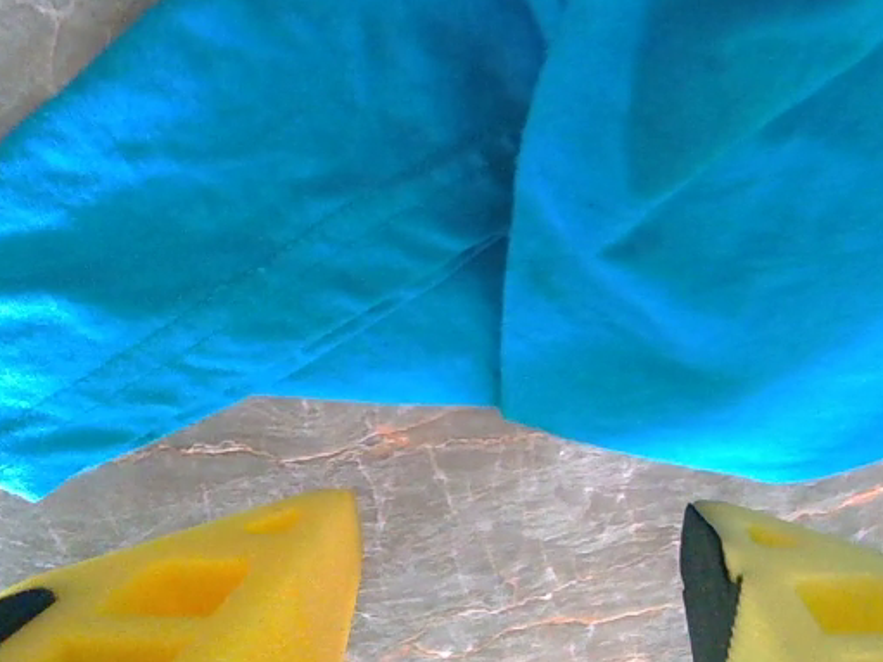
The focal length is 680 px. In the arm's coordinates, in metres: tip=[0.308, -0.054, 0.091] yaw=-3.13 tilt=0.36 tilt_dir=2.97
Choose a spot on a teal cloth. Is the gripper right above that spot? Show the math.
Teal cloth: pixel (394, 111)
Going straight down, the gripper lands at: (410, 299)
Error right in the image ≈ 0.001 m
Error up in the image ≈ 0.041 m
Image right, in the arm's axes = (cos(yaw), sin(yaw)) = (cos(-3.13), sin(-3.13)) = (-1.000, -0.012)
Image up, in the arm's axes = (-sin(yaw), cos(yaw)) = (0.012, -1.000)
Move = error right · image right + error up · image up = 0.001 · (-1.000, -0.012) + 0.041 · (0.012, -1.000) = (-0.001, -0.041) m
New position = tip + move = (0.308, -0.054) + (-0.001, -0.041) = (0.307, -0.095) m
Distance to move = √((-0.001)² + (-0.041)²) = 0.041 m
Lined up (within 0.02 m)? 0.041 ≥ 0.02, so no
